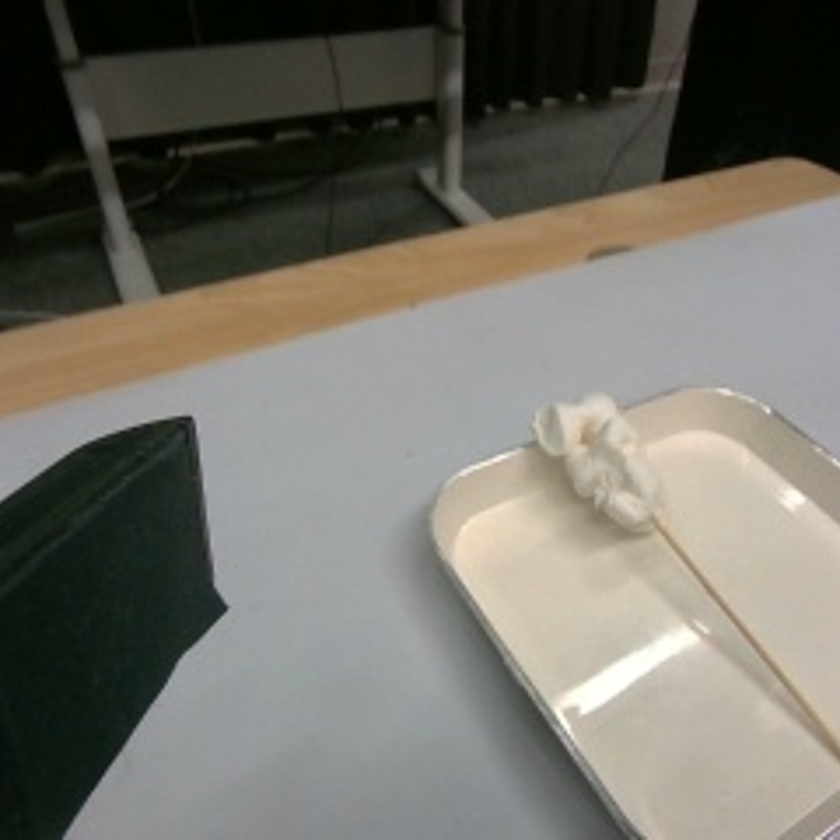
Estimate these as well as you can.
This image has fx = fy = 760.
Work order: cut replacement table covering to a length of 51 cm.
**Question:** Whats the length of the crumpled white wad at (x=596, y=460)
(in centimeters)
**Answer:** Roughly 5.0 cm.

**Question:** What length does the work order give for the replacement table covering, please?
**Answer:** 51 cm

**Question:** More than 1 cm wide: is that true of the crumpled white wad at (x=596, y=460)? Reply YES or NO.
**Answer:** YES.

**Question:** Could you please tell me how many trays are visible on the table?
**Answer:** One tray.

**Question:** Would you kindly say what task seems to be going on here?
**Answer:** It looks as if a thin stick with a white, lumpy end is being placed in or picked up from a tray, though the photo alone can't confirm which.

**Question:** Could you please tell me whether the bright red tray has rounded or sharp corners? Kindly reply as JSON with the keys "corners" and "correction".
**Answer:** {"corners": "rounded", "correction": "The tray is cream or off-white, not bright red."}

